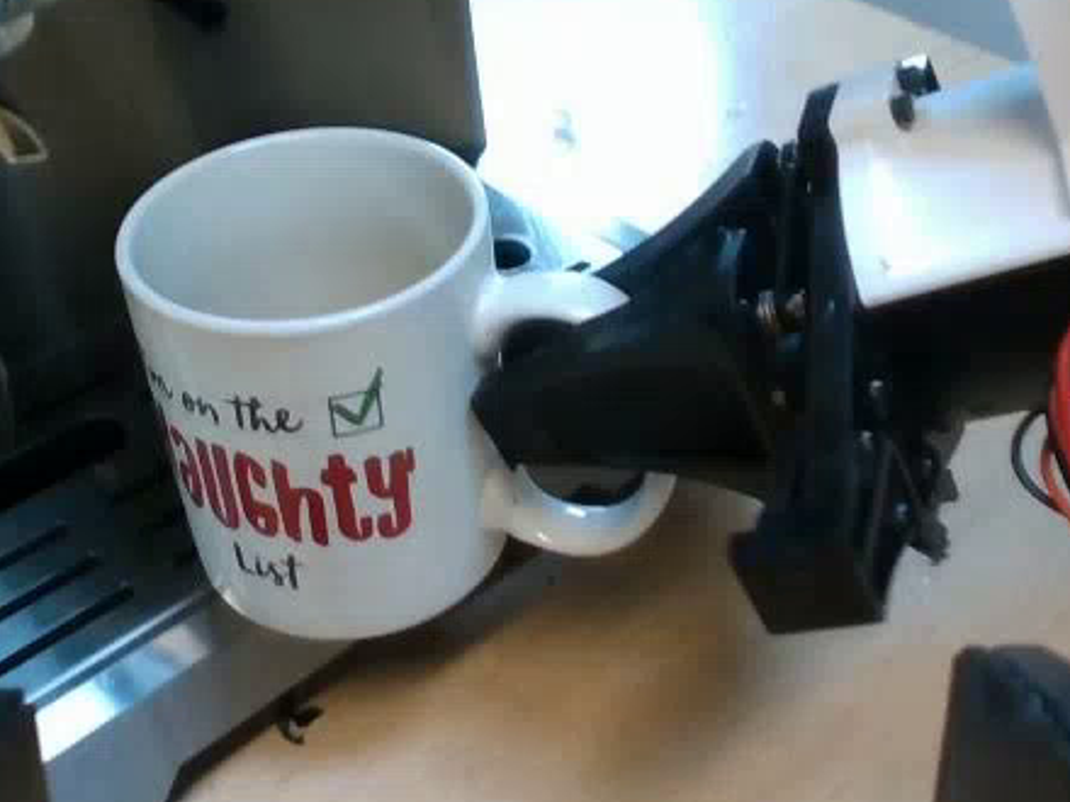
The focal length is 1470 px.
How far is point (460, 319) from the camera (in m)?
0.30
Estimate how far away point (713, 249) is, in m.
0.28
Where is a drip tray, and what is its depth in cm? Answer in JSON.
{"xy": [98, 669], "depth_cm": 36.1}
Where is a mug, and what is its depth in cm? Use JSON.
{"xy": [293, 387], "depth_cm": 29.6}
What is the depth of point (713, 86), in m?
0.67
